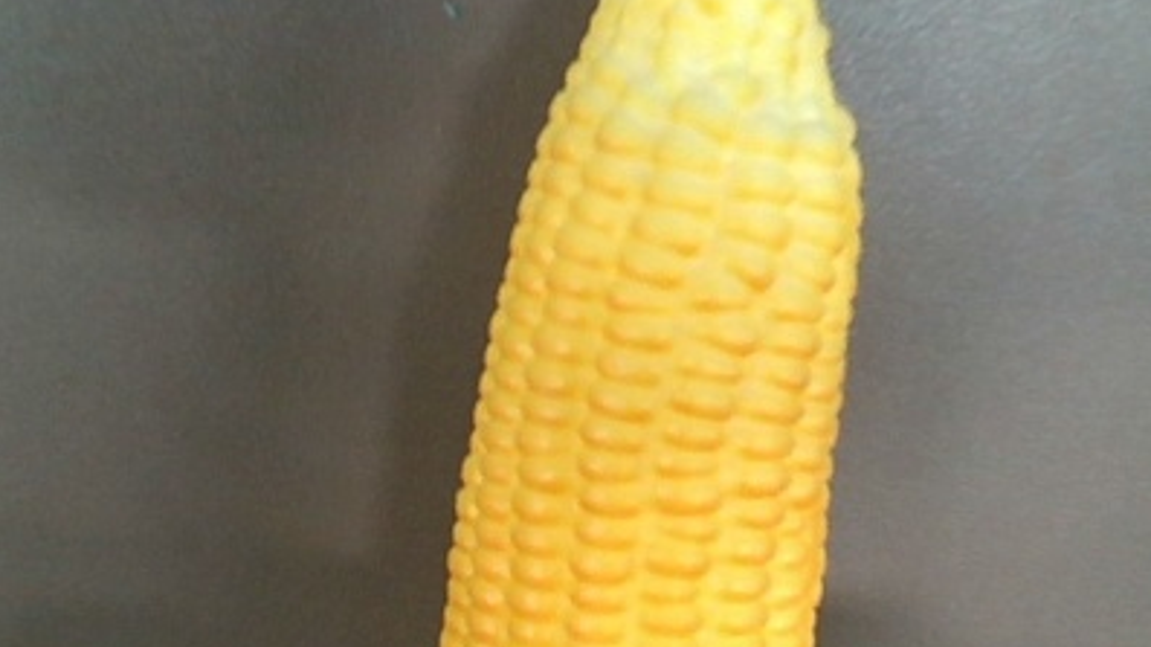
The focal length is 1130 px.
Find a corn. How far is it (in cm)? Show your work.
Location: (662, 442)
Edge pixels: (474, 425), (834, 470)
Span in pixels = sqrt((834 - 474)^2 + (470 - 425)^2) = 363 px
Real span: about 4.3 cm
Depth = focal length * real span / span in pixels = 1130 * 4.3 / 363 = 13.4 cm
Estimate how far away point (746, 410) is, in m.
0.124
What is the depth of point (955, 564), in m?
0.171
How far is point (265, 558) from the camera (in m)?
0.176
